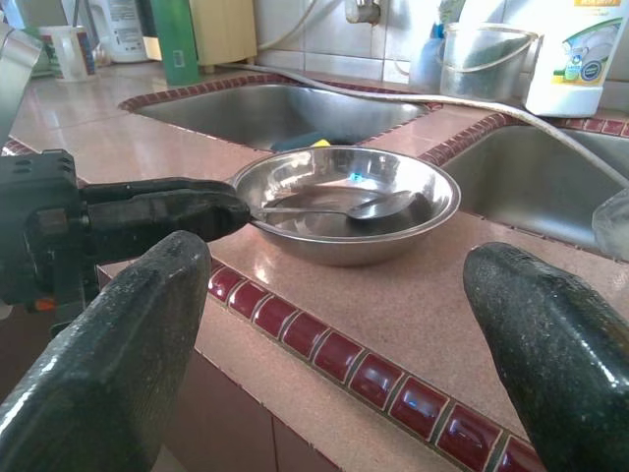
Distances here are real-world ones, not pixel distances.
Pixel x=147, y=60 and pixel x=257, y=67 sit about 0.333 m from each other.
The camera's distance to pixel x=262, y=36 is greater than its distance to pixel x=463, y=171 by 0.420 m.
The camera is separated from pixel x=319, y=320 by 0.184 m.
